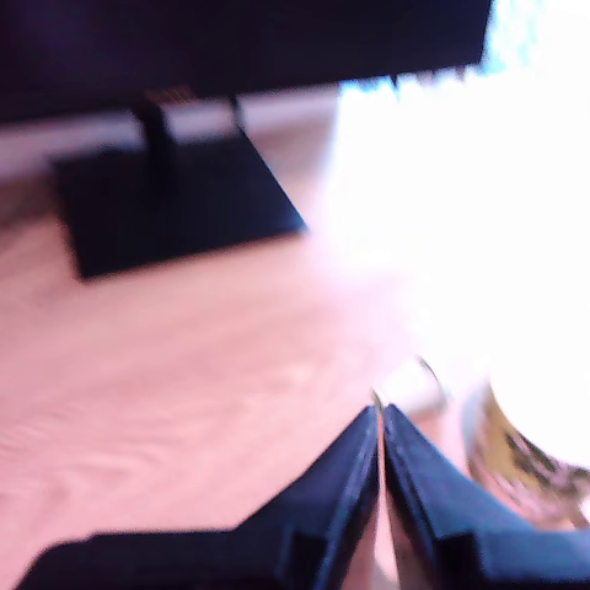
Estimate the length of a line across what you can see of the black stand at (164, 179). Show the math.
Actual size ≈ 17.2 cm
Edge pixels: (62, 202), (261, 158)
Size in pixels = √((261 − 62)² + (202 − 158)²) = 204 px
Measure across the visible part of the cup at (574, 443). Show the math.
Actual size ≈ 9.9 cm
Edge pixels: (574, 334), (574, 515)
Size in pixels = 515 − 334 = 181 px
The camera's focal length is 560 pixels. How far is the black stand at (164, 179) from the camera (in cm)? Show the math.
Depth = focal length × actual size ÷ size in pixels = 560 × 17.2 ÷ 204 = 47.2 cm
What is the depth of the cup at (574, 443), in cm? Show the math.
Depth = focal length × actual size ÷ size in pixels = 560 × 9.9 ÷ 181 = 30.6 cm
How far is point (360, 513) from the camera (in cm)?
9.8
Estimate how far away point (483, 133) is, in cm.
61.0
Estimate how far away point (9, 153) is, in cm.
50.5
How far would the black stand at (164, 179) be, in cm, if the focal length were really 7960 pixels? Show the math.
Depth = focal length × actual size ÷ size in pixels = 7960 × 17.2 ÷ 204 = 671.1 cm
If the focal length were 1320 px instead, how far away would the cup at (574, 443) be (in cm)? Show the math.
Depth = focal length × actual size ÷ size in pixels = 1320 × 9.9 ÷ 181 = 72.2 cm
